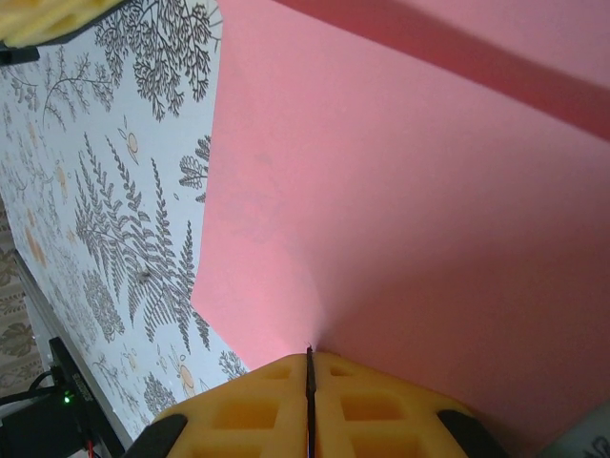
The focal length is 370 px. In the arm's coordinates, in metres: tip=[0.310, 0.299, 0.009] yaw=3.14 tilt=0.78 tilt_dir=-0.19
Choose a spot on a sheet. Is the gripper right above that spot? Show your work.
Sheet: pixel (400, 190)
Going straight down, the gripper lands at: (315, 368)
Gap right in the picture ~ 0.022 m
Gap up in the picture ~ 0.048 m
Picture right, in the arm's axes = (cos(yaw), sin(yaw)) = (cos(3.14), sin(3.14)) = (-1.000, 0.002)
Picture up, in the arm's axes = (-sin(yaw), cos(yaw)) = (-0.002, -1.000)
Move = gap right * picture right + gap up * picture up = 0.022 * (-1.000, 0.002) + 0.048 * (-0.002, -1.000) = (-0.022, -0.048) m
New position = tip + move = (0.310, 0.299) + (-0.022, -0.048) = (0.288, 0.251) m
Distance to move = sqrt((-0.022)**2 + (-0.048)**2) = 0.053 m
Lined up (within 0.02 m)? 0.053 >= 0.02, so no
